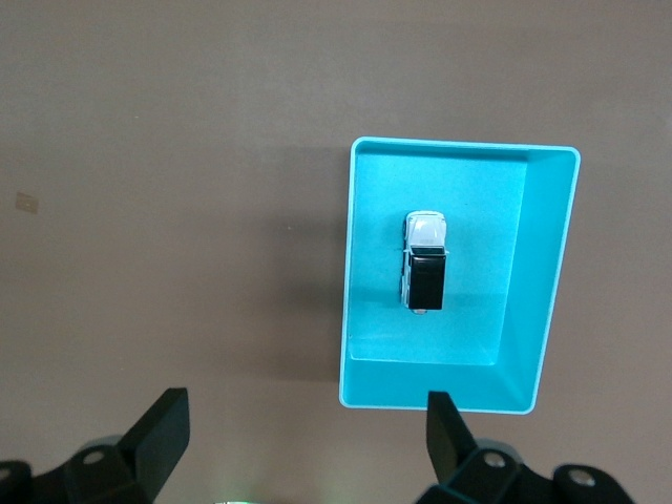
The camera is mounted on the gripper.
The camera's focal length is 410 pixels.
What depth would a depth sensor at the camera report for the spot at (616, 338)? Reply in plain English.
=> The estimated depth of the spot at (616, 338) from the camera is 578 millimetres.
Depth of the spot at (48, 229) from the viewer? Reply in plain English.
=> Measured from the camera, the spot at (48, 229) is 547 millimetres away.
Please compute the straight-line distance between the turquoise bin near (537, 284) and the spot at (227, 36). Reply in plain English. If it isn't there, say can't see it.
=> The turquoise bin near (537, 284) and the spot at (227, 36) sit about 479 millimetres from each other.
Could you estimate how far the white jeep toy is from the camera? Reply in plain English. If it isn't there, say can't see it.
=> The white jeep toy has a depth from the camera of 494 millimetres.
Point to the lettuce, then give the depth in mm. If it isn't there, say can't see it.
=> can't see it
